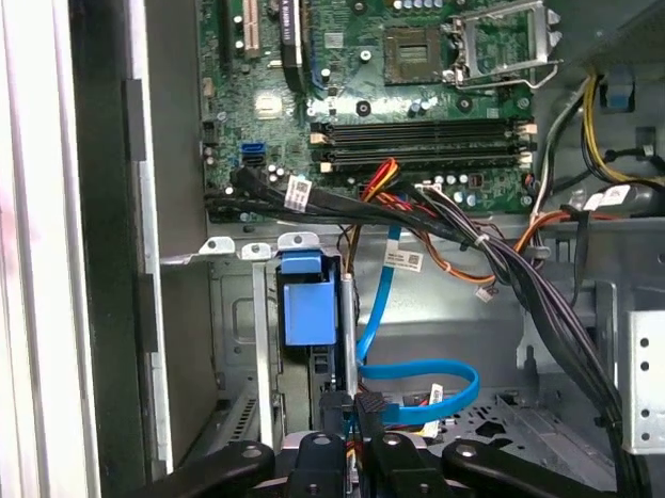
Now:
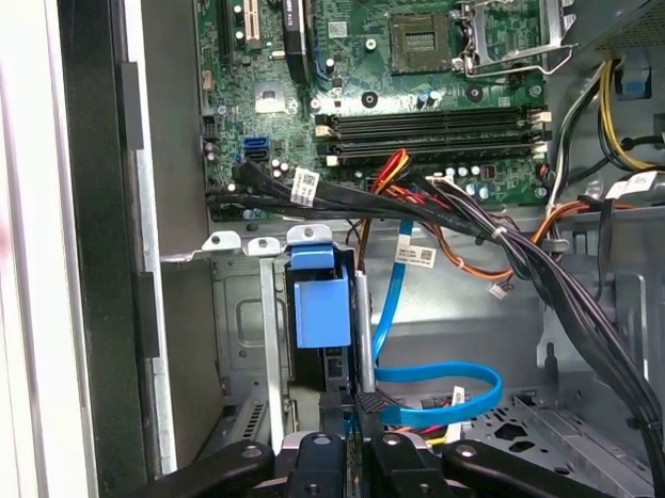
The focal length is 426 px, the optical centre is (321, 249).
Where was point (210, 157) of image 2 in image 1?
[209, 161]
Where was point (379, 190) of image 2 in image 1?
[369, 197]
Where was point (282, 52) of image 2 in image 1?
[279, 62]
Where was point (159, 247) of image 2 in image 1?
[159, 251]
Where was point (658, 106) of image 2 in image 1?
[640, 119]
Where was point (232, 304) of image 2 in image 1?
[228, 302]
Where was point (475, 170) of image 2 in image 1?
[463, 178]
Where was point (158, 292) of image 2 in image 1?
[157, 293]
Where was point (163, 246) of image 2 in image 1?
[163, 249]
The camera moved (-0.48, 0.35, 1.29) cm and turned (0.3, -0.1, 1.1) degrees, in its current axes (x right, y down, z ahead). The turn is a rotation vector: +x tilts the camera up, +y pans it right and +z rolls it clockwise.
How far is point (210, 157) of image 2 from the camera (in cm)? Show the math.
Same point in image 1: (209, 161)
Lens distortion: small
Corrected for the turn = (209, 161) rotated by (-0.3, 0.1, -1.1) degrees = (208, 166)
Parallax in y = 166 − 157 = 9 px, too small to triangulate
Depth ≈ 29.5 cm
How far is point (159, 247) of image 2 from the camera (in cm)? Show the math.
Same point in image 1: (159, 251)
Lens distortion: small
Corrected for the turn = (159, 251) rotated by (-0.3, 0.1, -1.1) degrees = (160, 256)
Parallax in y = 256 − 247 = 9 px, too small to triangulate
Depth ≈ 15.8 cm
